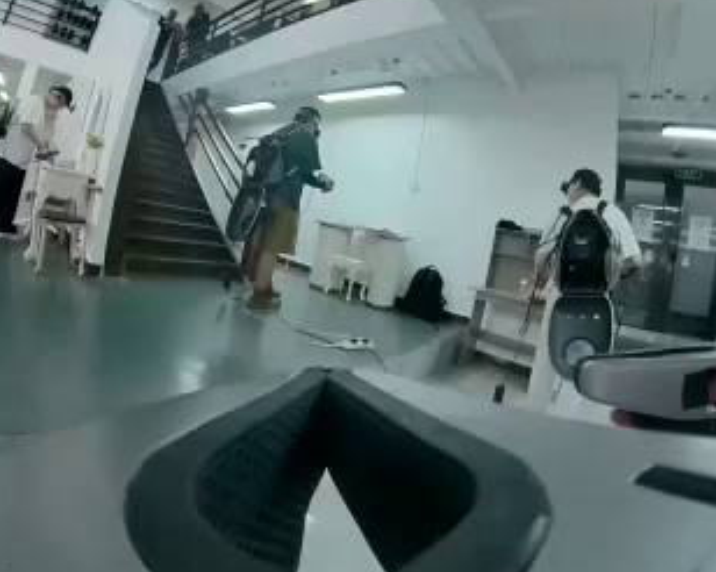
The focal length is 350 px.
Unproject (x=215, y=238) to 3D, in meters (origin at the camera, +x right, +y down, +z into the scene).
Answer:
(-1.513, -0.470, 3.503)

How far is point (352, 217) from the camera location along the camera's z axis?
417.1cm

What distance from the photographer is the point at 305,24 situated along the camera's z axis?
287.9 centimetres

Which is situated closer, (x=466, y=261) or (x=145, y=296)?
(x=145, y=296)

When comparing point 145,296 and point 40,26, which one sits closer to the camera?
point 145,296

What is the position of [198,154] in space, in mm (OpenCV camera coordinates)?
(-2243, -1796, 4353)

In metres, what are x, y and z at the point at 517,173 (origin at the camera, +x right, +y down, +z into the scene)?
(1.519, -1.000, 3.067)

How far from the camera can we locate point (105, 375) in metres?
1.179

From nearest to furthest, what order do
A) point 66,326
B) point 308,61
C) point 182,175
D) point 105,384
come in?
point 105,384 < point 66,326 < point 308,61 < point 182,175

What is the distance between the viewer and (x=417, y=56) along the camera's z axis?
3.030m

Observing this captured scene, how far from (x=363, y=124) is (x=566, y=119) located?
2332mm

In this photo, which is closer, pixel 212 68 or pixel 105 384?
pixel 105 384

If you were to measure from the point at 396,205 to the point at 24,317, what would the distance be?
3.431 m

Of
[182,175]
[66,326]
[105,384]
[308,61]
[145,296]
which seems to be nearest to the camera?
[105,384]

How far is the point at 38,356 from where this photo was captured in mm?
1083

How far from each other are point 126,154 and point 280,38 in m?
2.197

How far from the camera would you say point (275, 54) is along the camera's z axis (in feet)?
10.422

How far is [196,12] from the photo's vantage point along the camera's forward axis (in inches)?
183.99

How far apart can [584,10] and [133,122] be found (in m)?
3.368

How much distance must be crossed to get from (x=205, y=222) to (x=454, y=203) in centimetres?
265.8

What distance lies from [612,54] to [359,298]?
334.4 centimetres

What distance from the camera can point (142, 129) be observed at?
7.115ft

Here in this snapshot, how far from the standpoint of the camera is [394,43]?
2516 mm
